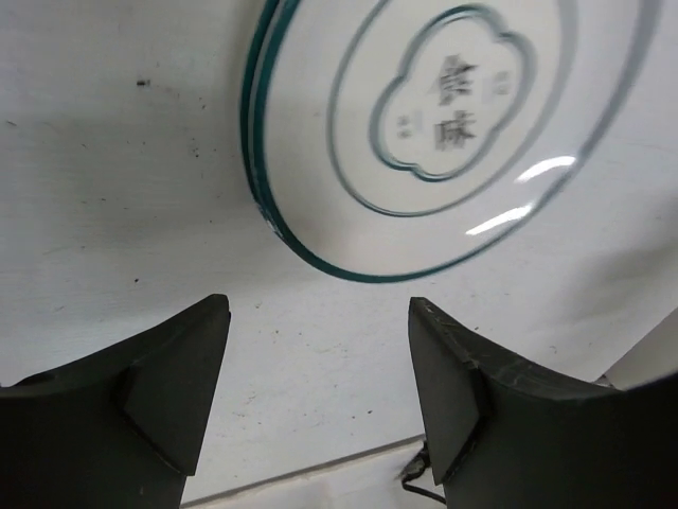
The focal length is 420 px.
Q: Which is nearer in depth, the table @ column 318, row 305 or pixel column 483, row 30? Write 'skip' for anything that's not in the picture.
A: pixel column 483, row 30
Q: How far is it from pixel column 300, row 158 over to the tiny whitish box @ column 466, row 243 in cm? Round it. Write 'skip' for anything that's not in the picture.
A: skip
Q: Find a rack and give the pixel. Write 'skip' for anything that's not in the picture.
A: skip
